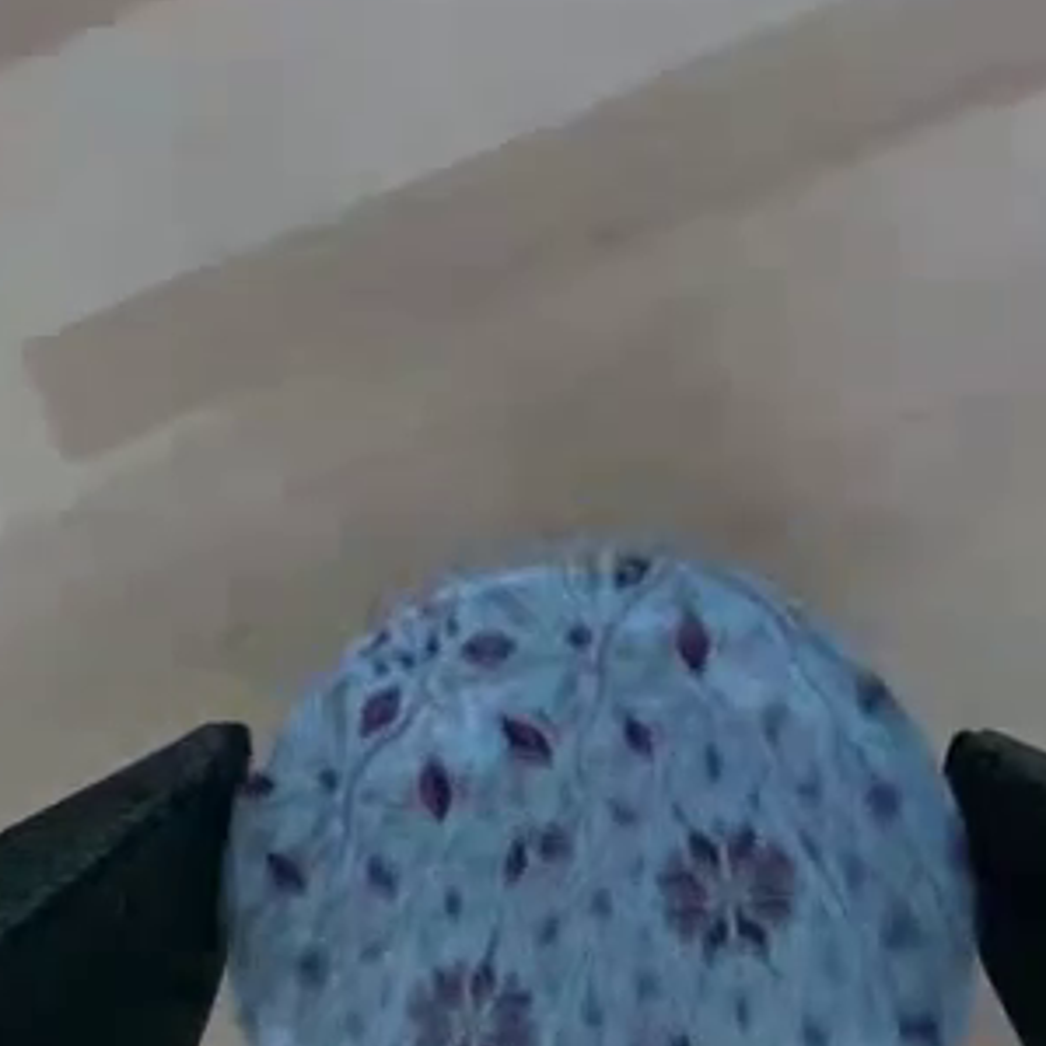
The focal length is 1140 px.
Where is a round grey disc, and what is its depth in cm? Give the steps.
Location: (603, 890)
Edge pixels: (225, 876), (967, 876)
Apparent size = 967 - 225 = 742 px
True size ≈ 5.9 cm
Distance from the camera = focal length · true size / apparent size = 1140 · 5.9 / 742 = 9.1 cm
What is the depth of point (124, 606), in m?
0.13
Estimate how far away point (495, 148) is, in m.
0.12
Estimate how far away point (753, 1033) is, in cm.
8.3
